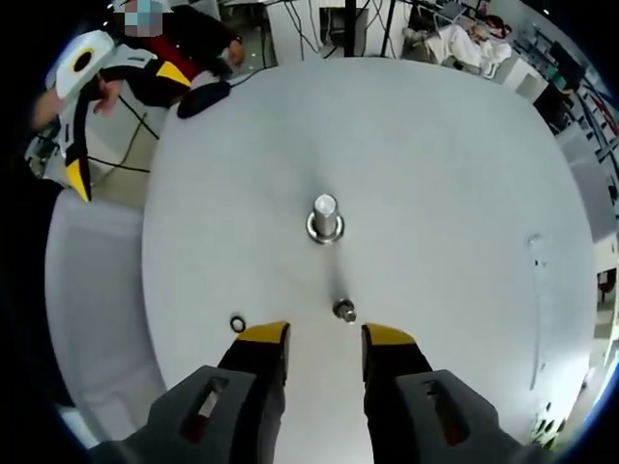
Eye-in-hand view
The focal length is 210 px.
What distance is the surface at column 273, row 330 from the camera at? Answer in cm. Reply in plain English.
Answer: Somewhere near 9.2 cm.
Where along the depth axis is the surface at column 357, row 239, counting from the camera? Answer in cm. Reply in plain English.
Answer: Approximately 20.8 cm.
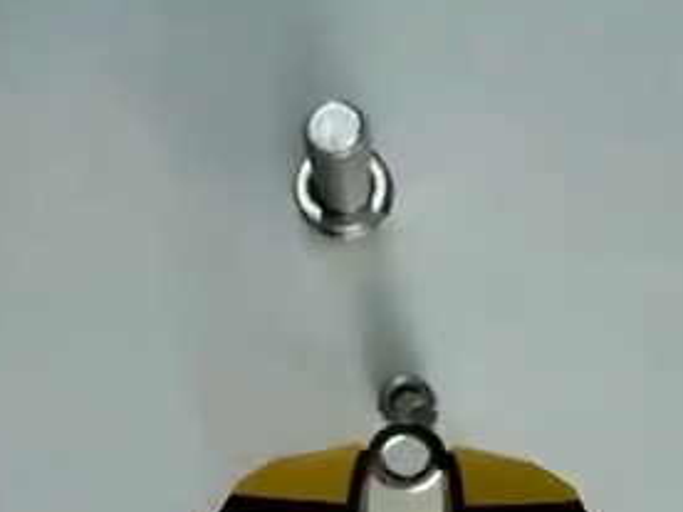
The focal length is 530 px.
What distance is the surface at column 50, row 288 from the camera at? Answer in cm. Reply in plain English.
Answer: Somewhere near 20.8 cm.
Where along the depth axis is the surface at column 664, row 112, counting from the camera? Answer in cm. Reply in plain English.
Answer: Approximately 21.0 cm.
